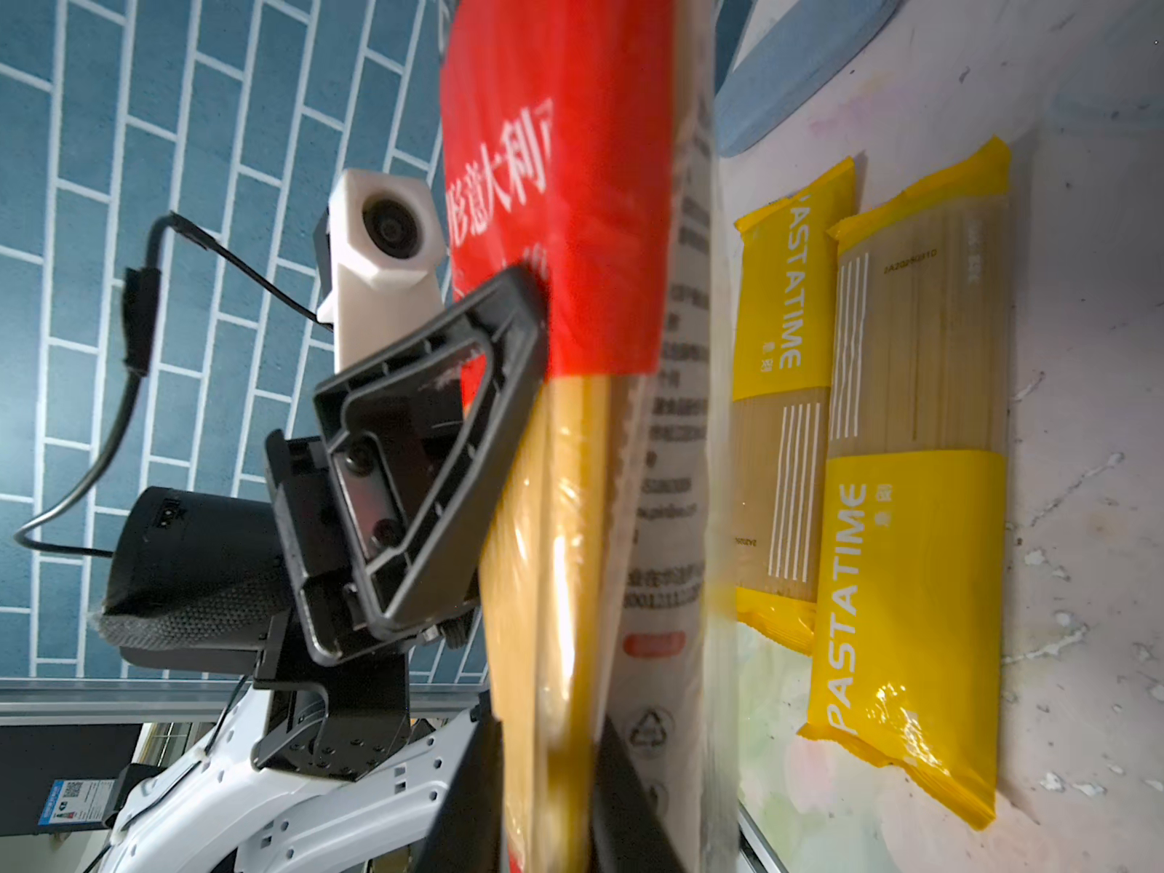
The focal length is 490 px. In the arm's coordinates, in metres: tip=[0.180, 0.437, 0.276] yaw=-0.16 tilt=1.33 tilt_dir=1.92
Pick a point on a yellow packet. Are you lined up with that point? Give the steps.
Yellow packet: at (782, 368)
Where the gripper would land, going straight down: (1115, 750)
Offset right in the picture: about -0.062 m
Offset up in the picture: about 0.224 m
Picture right, in the arm's axes = (cos(yaw), sin(yaw)) = (cos(-0.16), sin(-0.16)) = (0.987, -0.159)
Picture up, in the arm's axes = (-sin(yaw), cos(yaw)) = (0.159, 0.987)
Move = offset right * picture right + offset up * picture up = -0.062 * (0.987, -0.159) + 0.224 * (0.159, 0.987) = (-0.026, 0.231) m
New position = tip + move = (0.180, 0.437) + (-0.026, 0.231) = (0.154, 0.668) m
Distance to move = sqrt((-0.026)^2 + 0.231^2) = 0.232 m
Lined up (within 0.02 m)? 0.232 >= 0.02, so no
